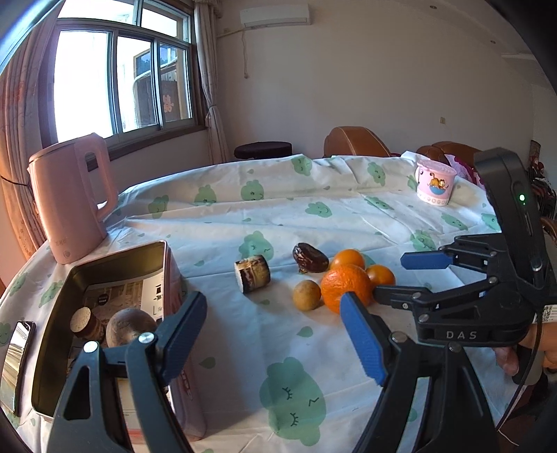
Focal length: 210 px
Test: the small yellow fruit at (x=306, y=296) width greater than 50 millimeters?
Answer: no
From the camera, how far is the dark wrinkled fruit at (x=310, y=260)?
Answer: 215 millimeters.
